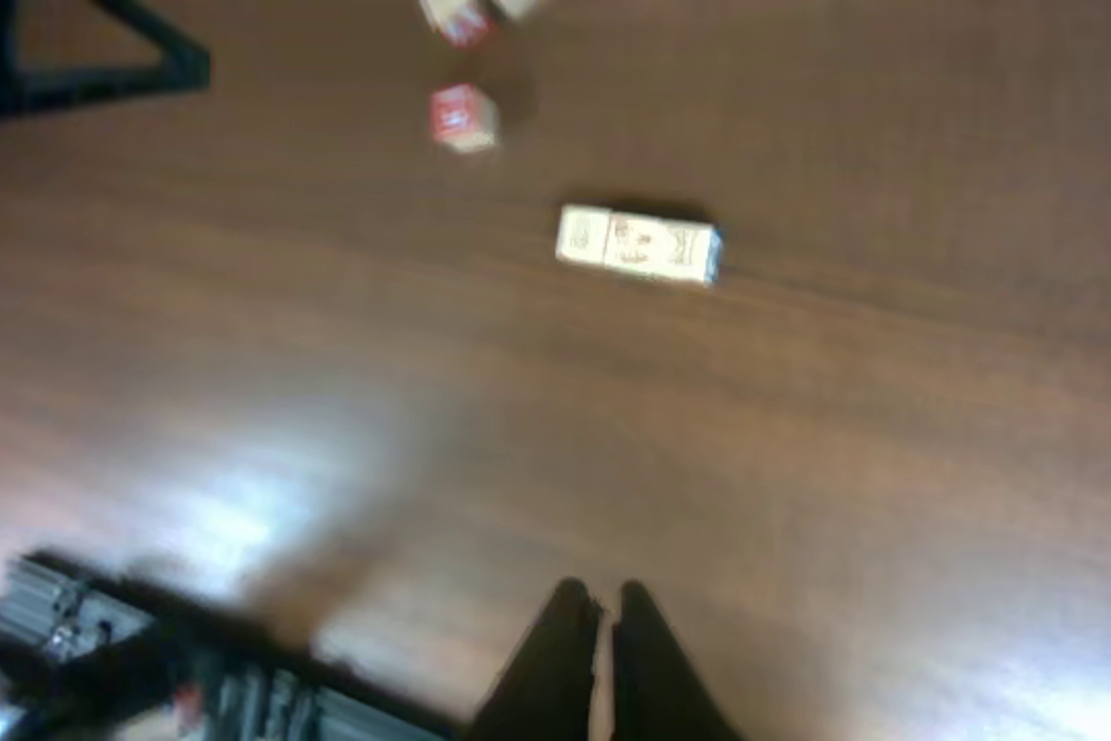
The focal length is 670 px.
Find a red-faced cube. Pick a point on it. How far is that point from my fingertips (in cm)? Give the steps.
Where the fingertips would meet: at (597, 613), depth ≈ 9.5 cm
Red-faced cube: at (466, 116), depth ≈ 42.6 cm
Forward = object depth - fingertip depth = 42.6 - 9.5 = 33.1 cm
Right of the fingertips ≈ -8.5 cm
Down from the fingertips ≈ -19.6 cm
Straight-line distance = √(forward² + right² + down²) = √(33.1² + (-8.5)² + (-19.6)²) = 39.4 cm
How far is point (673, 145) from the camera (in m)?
0.415
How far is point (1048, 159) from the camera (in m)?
0.350
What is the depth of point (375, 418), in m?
0.485
